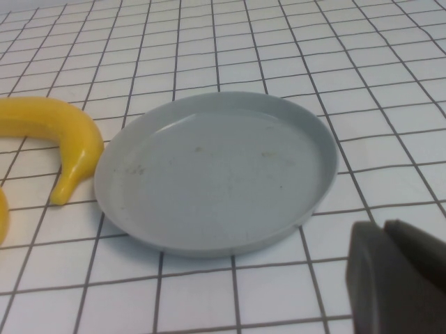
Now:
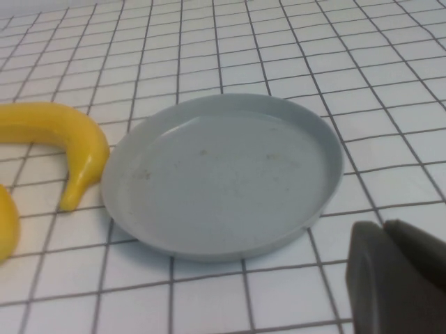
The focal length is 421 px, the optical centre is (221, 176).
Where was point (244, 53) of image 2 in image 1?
[241, 52]
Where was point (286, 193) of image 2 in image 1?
[279, 191]
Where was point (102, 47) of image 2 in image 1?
[100, 44]
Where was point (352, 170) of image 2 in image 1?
[346, 170]
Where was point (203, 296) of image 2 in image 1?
[191, 292]
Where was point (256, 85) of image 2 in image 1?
[253, 84]
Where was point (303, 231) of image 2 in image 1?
[295, 229]
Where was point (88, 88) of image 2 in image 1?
[85, 84]
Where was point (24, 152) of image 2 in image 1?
[17, 145]
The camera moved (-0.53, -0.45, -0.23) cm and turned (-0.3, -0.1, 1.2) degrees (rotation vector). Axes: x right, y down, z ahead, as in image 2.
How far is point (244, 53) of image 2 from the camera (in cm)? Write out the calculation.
Match in image 1: (241, 52)
Lens distortion: small
With the camera's turn undone = (241, 52) rotated by (0.3, 0.1, -1.2) degrees = (239, 49)
Parallax in x = 239 − 244 = -5 px, too small to triangulate
Depth ≈ 50.0 cm
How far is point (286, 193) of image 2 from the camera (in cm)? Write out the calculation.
Match in image 1: (279, 191)
Lens distortion: small
With the camera's turn undone = (279, 191) rotated by (0.3, 0.1, -1.2) degrees = (280, 188)
Parallax in x = 280 − 286 = -6 px, too small to triangulate
Depth ≈ 31.7 cm
